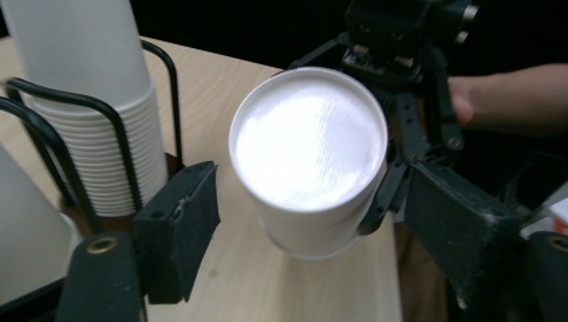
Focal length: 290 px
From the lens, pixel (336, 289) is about 24 centimetres away.
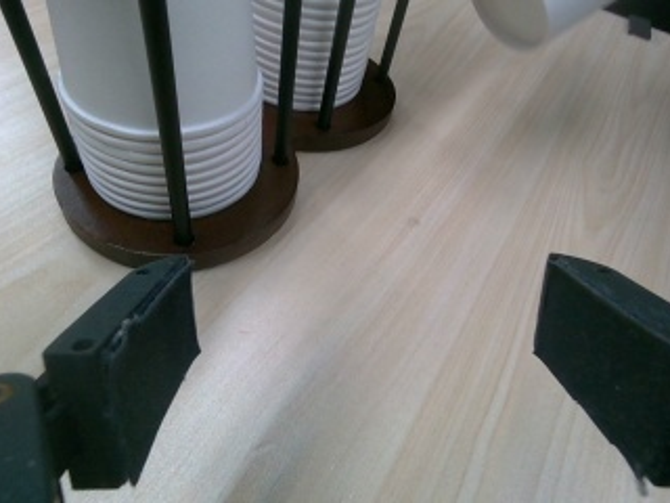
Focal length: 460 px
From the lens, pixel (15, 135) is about 22 centimetres away.
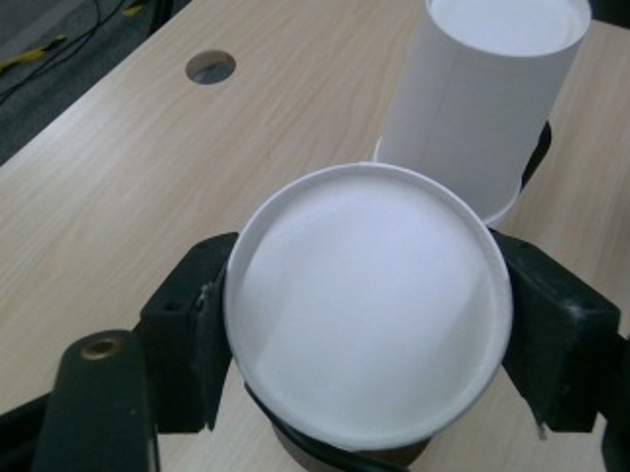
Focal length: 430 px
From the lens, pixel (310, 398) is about 8 centimetres away.
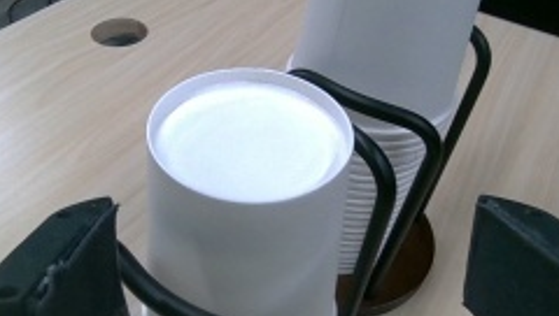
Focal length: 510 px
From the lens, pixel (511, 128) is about 40 centimetres away.
